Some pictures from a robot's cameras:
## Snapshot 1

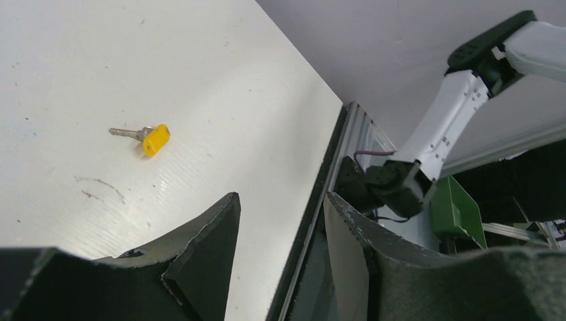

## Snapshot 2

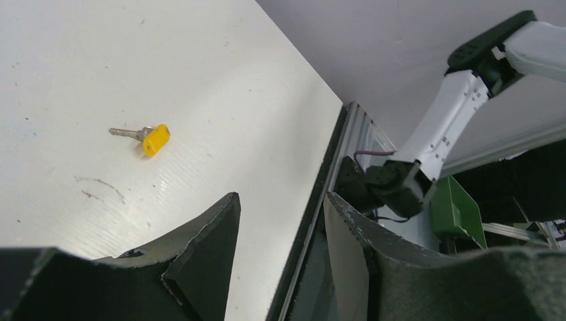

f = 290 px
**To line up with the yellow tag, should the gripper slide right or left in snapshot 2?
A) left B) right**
A

